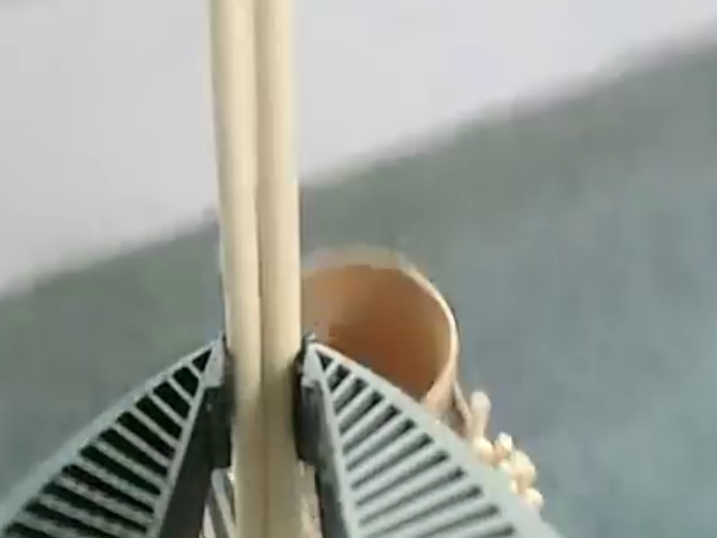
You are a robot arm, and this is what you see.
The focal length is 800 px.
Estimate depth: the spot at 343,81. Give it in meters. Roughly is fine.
0.63 meters.
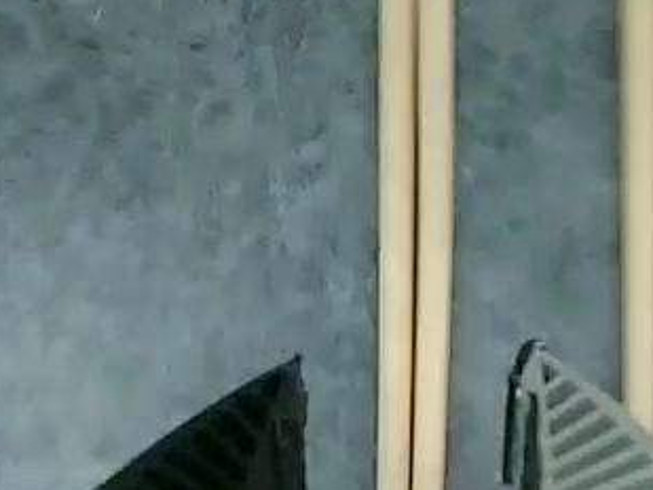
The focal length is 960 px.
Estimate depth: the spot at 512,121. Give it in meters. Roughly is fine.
0.16 meters.
